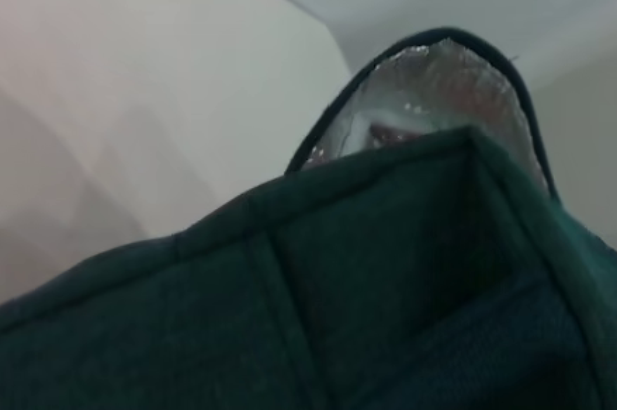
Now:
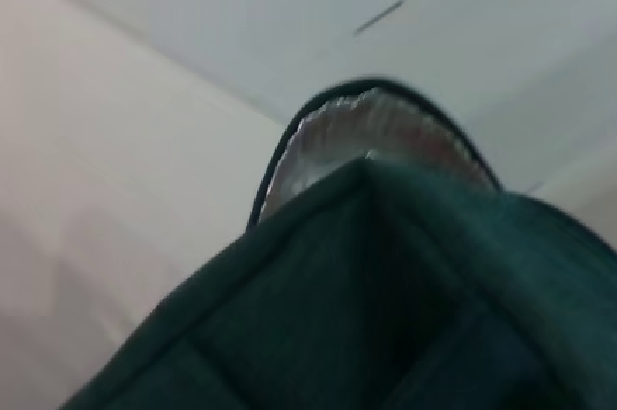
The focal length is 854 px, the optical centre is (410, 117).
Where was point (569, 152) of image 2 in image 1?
[546, 26]
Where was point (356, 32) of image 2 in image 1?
out of view
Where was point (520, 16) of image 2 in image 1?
out of view
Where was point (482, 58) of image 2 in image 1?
out of view
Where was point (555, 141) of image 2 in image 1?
[533, 14]
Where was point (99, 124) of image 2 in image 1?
out of view
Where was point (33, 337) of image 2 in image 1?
out of view
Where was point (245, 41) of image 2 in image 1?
out of view
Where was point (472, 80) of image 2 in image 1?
out of view
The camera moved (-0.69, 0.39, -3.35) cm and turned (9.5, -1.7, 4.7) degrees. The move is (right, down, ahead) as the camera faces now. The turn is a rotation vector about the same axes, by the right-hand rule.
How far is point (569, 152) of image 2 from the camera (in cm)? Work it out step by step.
In image 1: (546, 26)
Lens distortion: small
With the camera's turn undone = (546, 26) rotated by (-9.5, 1.7, -4.7) degrees = (569, 156)
Shift in y = 156 - 152 = 4 px, too small to triangulate
Depth by eye ≈ 122.1 cm
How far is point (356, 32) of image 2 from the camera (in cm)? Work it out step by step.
In image 1: out of view, so can't triangulate
Depth by eye ≈ 66.1 cm
